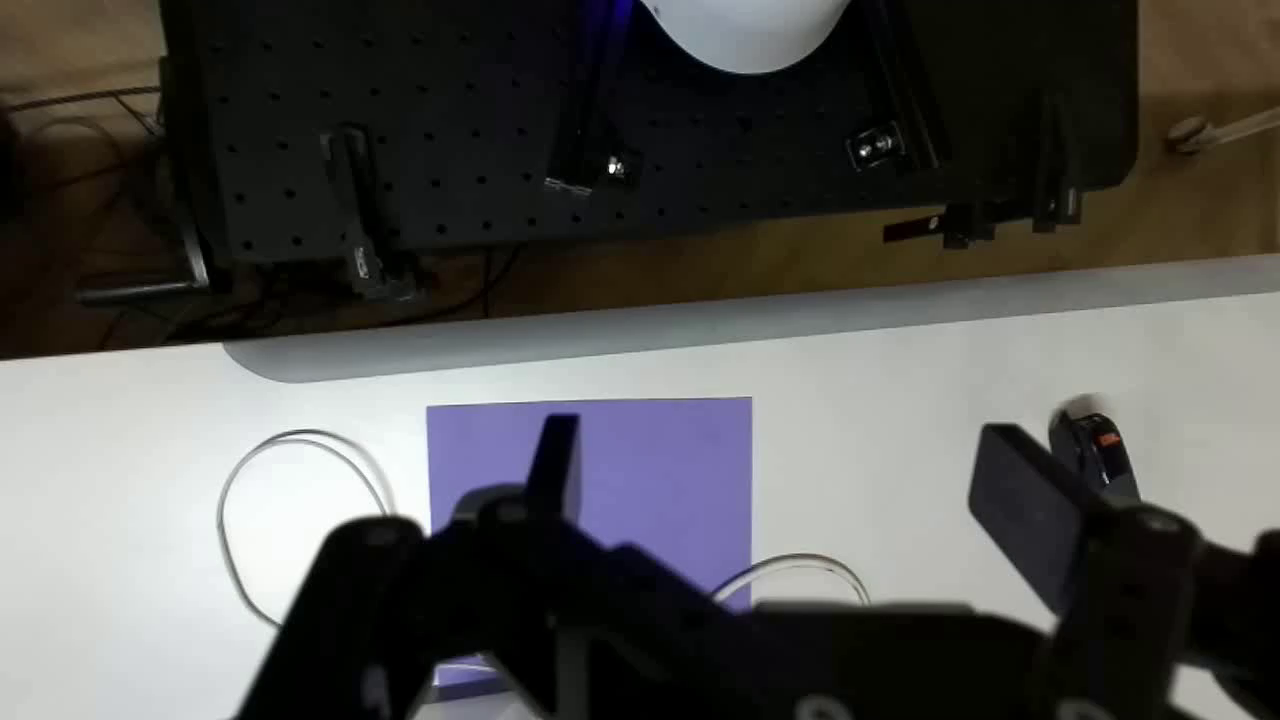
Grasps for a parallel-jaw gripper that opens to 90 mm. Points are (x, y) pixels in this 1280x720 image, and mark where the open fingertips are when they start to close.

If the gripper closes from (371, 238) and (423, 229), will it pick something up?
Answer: No

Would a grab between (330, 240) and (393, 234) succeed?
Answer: Yes

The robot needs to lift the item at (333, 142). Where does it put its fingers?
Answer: [[327, 217], [382, 211]]

